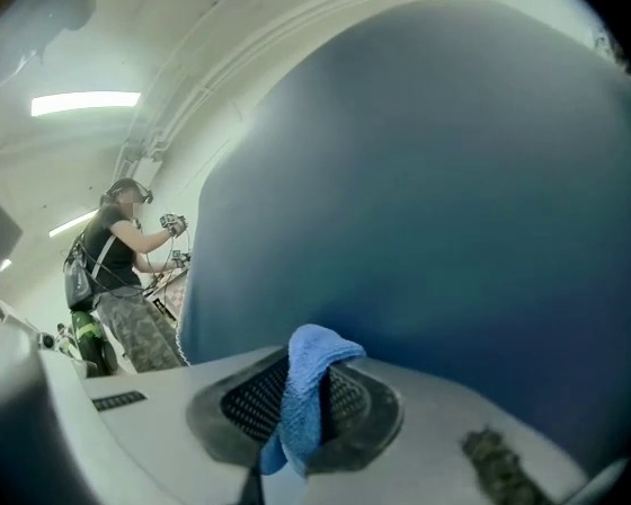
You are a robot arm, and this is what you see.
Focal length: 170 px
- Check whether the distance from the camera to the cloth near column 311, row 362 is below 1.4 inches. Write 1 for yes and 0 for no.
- 0
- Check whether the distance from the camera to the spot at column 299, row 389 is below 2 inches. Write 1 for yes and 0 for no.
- 0
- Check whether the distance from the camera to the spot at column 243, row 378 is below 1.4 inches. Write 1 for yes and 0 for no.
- 0
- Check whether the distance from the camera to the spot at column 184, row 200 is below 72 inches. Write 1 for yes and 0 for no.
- 0
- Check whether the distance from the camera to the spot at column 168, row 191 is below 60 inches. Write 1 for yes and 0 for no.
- 0
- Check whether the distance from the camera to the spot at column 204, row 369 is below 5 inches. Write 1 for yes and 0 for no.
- 1
